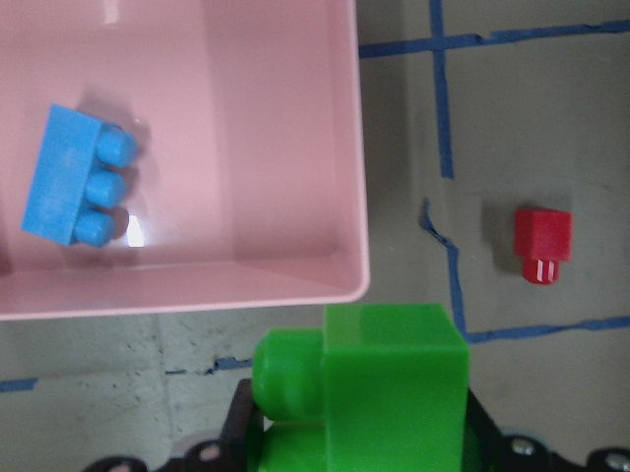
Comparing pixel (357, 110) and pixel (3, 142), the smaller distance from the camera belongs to pixel (357, 110).
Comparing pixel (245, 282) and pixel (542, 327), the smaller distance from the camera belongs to pixel (245, 282).
